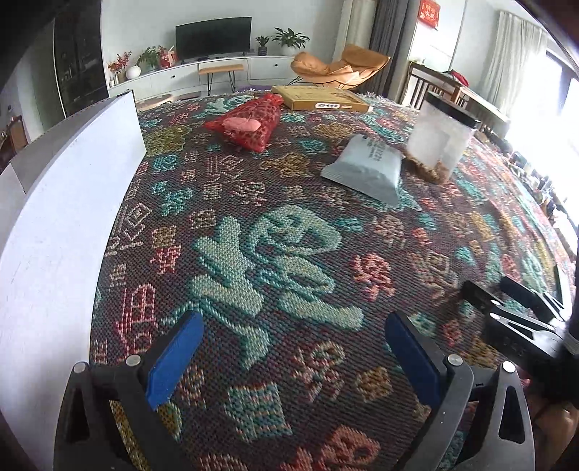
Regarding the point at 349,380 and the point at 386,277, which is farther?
the point at 386,277

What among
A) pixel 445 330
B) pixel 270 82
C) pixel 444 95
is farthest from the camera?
pixel 270 82

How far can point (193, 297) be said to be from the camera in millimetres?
140

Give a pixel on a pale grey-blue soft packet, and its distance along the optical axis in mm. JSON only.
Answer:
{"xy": [364, 170], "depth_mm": 215}

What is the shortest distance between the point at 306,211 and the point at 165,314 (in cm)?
14.5

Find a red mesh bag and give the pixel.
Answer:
(246,123)

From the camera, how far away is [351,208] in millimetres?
209

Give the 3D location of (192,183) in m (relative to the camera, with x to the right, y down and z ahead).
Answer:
(-0.105, -0.068, 0.208)

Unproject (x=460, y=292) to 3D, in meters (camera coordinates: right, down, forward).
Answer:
(0.157, 0.041, 0.162)

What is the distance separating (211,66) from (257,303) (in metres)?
2.756

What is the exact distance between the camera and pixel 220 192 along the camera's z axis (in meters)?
0.203

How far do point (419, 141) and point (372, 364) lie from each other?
28.0 cm

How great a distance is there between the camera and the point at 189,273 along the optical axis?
0.151 m

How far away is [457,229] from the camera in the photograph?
21.4 centimetres

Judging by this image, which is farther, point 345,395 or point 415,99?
point 415,99

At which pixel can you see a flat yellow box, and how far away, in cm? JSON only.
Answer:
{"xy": [318, 98], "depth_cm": 36.3}

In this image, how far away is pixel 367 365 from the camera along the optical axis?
0.126 m

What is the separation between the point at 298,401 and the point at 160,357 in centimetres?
8.4

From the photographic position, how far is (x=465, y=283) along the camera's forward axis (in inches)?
6.42

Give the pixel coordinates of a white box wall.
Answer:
(54, 217)

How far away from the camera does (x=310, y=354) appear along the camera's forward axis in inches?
5.05
